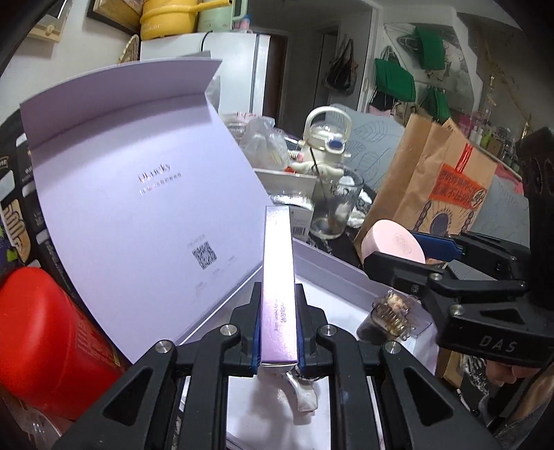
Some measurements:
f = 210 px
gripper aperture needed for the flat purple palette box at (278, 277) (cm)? roughly 1.4 cm
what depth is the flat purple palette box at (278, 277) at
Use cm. roughly 9.6 cm
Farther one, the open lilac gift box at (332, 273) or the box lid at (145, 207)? the open lilac gift box
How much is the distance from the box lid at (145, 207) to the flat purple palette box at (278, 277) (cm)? roughly 13.1 cm
